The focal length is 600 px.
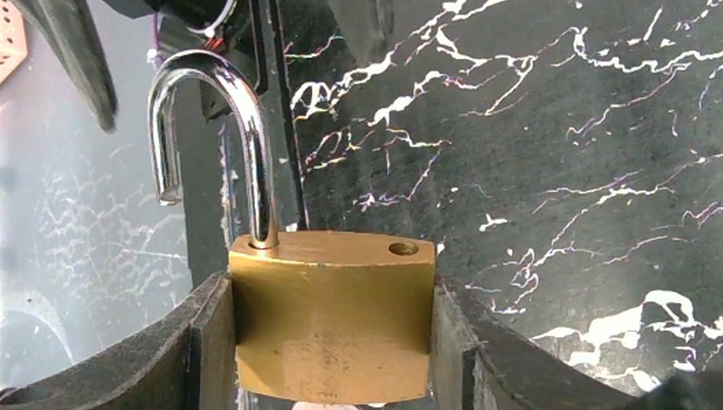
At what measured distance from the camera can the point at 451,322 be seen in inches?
4.25

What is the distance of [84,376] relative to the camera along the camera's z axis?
0.082 metres

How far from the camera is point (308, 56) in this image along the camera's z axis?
0.437 m

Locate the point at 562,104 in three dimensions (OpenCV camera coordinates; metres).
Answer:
(0.106, -0.053, 0.314)

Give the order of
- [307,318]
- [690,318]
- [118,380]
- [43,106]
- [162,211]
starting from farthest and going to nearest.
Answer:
1. [43,106]
2. [162,211]
3. [690,318]
4. [307,318]
5. [118,380]

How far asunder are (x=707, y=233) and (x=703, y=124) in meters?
0.051

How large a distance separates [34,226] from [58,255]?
71mm

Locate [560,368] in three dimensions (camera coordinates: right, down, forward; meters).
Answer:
(0.029, 0.024, 0.085)

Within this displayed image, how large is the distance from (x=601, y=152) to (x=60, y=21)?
0.254 metres

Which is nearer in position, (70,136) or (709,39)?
(709,39)

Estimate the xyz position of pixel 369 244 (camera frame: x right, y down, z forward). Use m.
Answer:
(0.002, 0.009, 0.140)

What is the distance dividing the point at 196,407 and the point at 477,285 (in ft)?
0.820

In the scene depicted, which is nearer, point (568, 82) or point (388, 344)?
point (388, 344)

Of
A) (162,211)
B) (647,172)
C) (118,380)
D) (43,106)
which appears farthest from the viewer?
(43,106)

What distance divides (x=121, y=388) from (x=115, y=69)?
597 millimetres

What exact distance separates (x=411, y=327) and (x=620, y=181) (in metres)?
0.196

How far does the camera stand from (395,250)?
0.458 feet

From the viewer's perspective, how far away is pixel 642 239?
0.278 meters

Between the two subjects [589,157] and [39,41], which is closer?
[589,157]

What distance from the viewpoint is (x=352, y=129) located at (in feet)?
1.311

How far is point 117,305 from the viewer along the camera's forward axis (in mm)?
539

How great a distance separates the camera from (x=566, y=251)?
29.9cm

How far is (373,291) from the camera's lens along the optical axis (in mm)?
131
